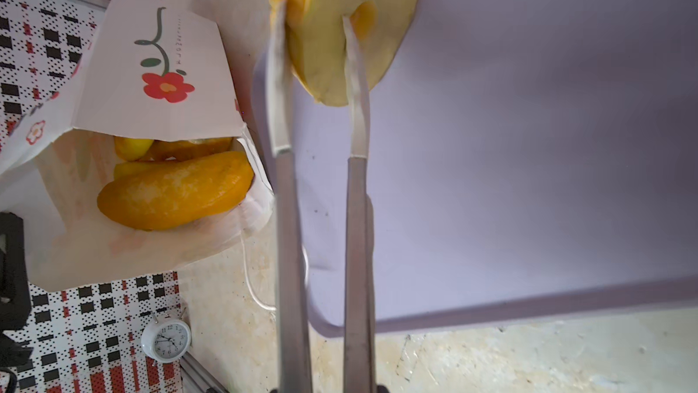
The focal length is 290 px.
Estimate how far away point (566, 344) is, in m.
0.142
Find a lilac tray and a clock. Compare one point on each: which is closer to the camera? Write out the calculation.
Lilac tray: at (551, 187), depth ≈ 13.8 cm
Clock: at (167, 335), depth ≈ 60.2 cm
Comparison: 13.8 < 60.2
Answer: lilac tray
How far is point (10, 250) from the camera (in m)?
0.243
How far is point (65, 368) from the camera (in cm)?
59.0
